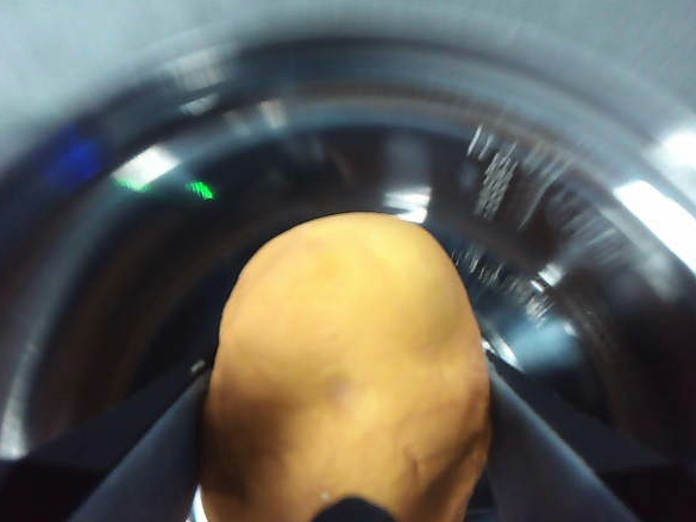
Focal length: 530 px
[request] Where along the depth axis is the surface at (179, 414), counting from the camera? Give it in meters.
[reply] 0.10 meters
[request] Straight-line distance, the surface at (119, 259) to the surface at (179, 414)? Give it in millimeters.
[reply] 104 millimeters
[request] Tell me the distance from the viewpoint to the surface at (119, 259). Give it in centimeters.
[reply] 19 centimeters
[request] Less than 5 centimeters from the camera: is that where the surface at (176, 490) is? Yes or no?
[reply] no
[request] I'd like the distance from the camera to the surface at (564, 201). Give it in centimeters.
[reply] 16 centimeters
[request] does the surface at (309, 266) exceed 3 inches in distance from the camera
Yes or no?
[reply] yes
